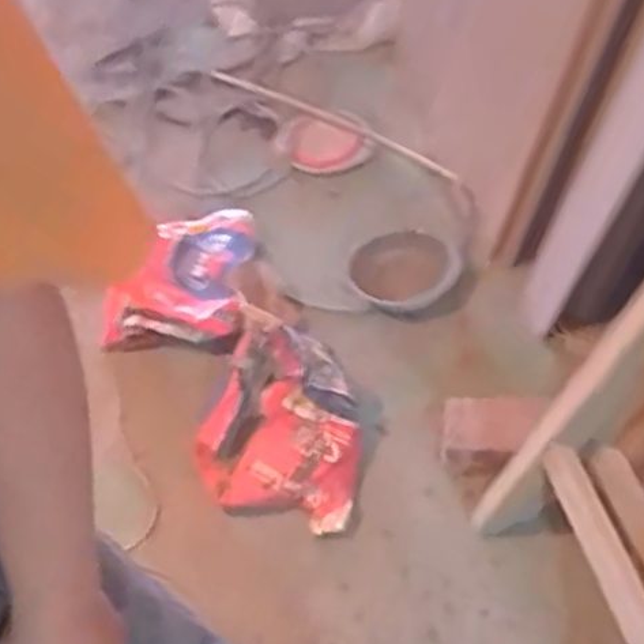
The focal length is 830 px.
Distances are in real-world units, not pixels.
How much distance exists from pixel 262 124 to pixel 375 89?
0.290 metres

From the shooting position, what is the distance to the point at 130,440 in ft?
5.077

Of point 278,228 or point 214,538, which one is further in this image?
point 278,228

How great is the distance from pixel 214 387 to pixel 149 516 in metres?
0.260

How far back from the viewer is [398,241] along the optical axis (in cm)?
175.9

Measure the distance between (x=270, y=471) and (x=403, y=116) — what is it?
885mm

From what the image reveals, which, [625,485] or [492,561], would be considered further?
[492,561]

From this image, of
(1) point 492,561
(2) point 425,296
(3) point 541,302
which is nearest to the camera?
(1) point 492,561

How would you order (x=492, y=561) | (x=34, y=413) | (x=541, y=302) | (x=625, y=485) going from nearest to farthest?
(x=34, y=413)
(x=625, y=485)
(x=492, y=561)
(x=541, y=302)

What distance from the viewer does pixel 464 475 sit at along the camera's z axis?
1425 mm

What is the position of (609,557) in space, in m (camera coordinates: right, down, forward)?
(0.380, 0.311, 1.069)

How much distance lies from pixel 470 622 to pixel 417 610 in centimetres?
8.7

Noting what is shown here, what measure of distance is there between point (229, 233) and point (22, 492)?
124.3 cm

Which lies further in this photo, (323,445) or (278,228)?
(278,228)

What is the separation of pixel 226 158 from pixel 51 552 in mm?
1637

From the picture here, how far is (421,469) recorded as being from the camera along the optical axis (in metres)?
1.458

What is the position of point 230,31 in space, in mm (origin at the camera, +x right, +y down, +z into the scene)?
(-232, -738, 2153)

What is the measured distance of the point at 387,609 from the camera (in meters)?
1.334

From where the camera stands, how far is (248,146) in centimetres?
203.5

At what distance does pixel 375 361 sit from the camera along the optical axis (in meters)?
1.586

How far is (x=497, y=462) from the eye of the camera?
4.457ft

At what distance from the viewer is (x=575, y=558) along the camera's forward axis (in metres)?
1.307

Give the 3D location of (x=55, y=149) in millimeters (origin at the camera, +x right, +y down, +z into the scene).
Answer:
(-109, -71, 347)
